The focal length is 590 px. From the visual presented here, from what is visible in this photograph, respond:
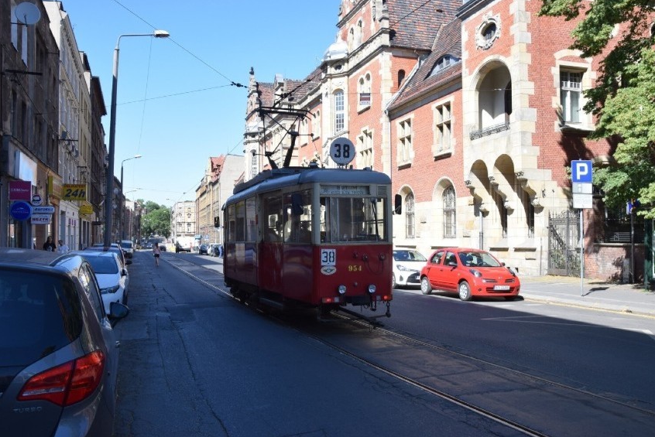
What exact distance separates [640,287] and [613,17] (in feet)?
27.6

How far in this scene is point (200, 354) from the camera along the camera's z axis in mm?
8820

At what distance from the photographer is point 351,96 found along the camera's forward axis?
40781 millimetres

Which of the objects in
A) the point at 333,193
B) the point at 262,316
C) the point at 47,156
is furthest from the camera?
the point at 47,156

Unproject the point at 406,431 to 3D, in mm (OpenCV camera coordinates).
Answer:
(701, 1899, 5242)

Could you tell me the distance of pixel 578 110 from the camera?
81.4 feet

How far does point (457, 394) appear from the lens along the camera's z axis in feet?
21.1

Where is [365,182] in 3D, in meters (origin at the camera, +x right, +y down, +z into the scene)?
(0.70, -0.65, 10.75)

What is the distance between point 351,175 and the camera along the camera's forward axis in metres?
10.7

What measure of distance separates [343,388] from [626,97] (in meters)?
13.7

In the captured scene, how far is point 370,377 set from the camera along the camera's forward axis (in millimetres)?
7324

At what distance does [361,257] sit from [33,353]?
789cm

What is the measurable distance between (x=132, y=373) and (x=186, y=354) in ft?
4.05

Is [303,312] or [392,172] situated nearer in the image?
[303,312]

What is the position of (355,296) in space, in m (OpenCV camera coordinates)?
(0.51, 1.40, 10.55)

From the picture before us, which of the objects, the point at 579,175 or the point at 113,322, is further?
the point at 579,175

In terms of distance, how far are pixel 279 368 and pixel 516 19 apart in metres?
20.5

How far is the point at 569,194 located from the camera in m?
24.1

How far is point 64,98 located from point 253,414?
3602 cm

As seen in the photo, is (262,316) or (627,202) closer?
(262,316)

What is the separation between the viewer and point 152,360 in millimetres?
8578

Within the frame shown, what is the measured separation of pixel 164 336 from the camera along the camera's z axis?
10.6m

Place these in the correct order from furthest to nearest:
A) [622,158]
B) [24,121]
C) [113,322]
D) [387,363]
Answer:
[24,121]
[622,158]
[387,363]
[113,322]
